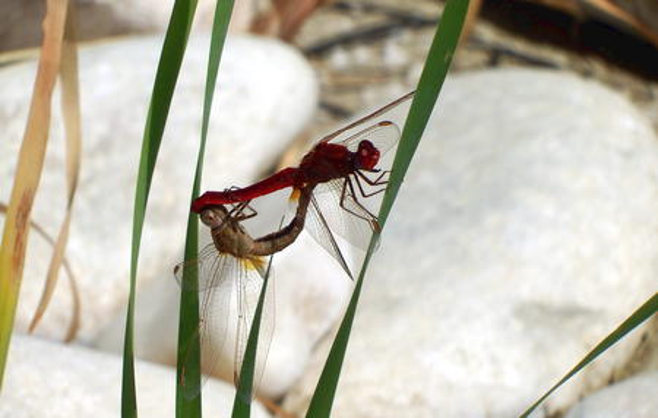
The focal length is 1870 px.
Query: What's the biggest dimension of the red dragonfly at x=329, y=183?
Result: Roughly 3.9 cm.
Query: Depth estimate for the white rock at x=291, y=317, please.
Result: I'd estimate 45.8 cm.
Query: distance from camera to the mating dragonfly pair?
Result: Maybe 34.6 cm.
